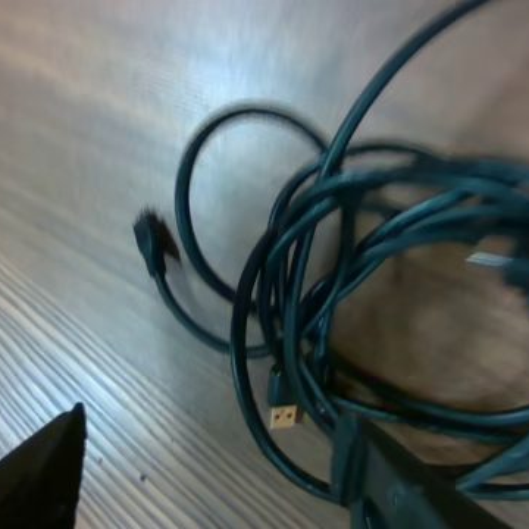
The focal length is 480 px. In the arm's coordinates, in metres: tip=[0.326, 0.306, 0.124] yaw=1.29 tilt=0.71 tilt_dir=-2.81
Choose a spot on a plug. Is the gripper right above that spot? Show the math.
Plug: pixel (281, 397)
Going straight down, the gripper lands at: (346, 377)
Error right in the image ~ -0.027 m
Error up in the image ~ -0.010 m
Image right, in the arm's axes = (cos(yaw), sin(yaw)) = (cos(1.29), sin(1.29)) = (0.277, 0.961)
Image up, in the arm's axes = (-sin(yaw), cos(yaw)) = (-0.961, 0.277)
Move = error right * image right + error up * image up = -0.027 * (0.277, 0.961) + (-0.010) * (-0.961, 0.277) = (0.002, -0.029) m
New position = tip + move = (0.326, 0.306) + (0.002, -0.029) = (0.328, 0.277) m
Distance to move = sqrt(0.002**2 + (-0.029)**2) = 0.029 m
Lined up (within 0.02 m)? 0.029 >= 0.02, so no
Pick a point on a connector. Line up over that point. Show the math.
Connector: pixel (153, 235)
Going straight down, the gripper lands at: (346, 377)
Error right in the image ~ -0.103 m
Error up in the image ~ 0.071 m
Image right, in the arm's axes = (cos(yaw), sin(yaw)) = (cos(1.29), sin(1.29)) = (0.277, 0.961)
Image up, in the arm's axes = (-sin(yaw), cos(yaw)) = (-0.961, 0.277)
Move = error right * image right + error up * image up = -0.103 * (0.277, 0.961) + 0.071 * (-0.961, 0.277) = (-0.097, -0.079) m
New position = tip + move = (0.326, 0.306) + (-0.097, -0.079) = (0.229, 0.227) m
Distance to move = sqrt((-0.097)**2 + (-0.079)**2) = 0.125 m
Lined up to begin with (within 0.02 m)? 0.125 >= 0.02, so no
